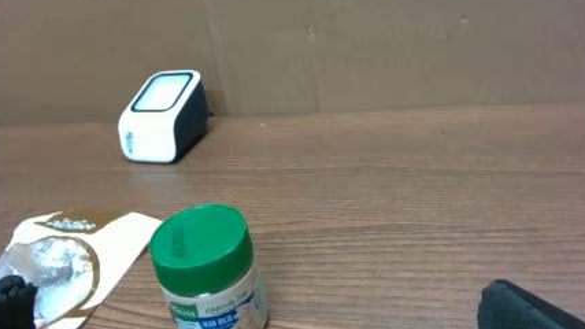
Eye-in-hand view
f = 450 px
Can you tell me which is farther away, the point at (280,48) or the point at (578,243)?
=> point at (280,48)
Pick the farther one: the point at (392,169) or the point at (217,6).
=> point at (217,6)
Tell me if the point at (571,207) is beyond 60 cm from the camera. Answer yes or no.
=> no
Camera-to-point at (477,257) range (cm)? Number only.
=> 35.7
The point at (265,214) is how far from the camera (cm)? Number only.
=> 44.9
